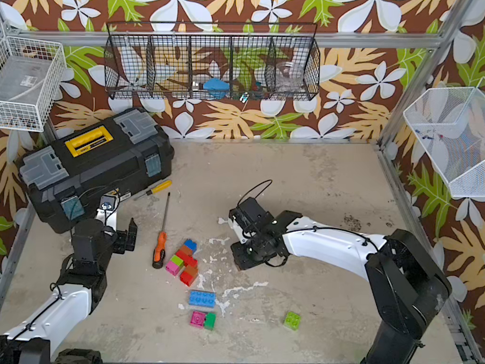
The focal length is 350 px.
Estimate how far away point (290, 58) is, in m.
0.995
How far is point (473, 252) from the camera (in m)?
0.860
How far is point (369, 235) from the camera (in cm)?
54.2
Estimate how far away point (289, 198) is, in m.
1.072
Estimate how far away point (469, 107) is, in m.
0.869
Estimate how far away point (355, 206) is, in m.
1.066
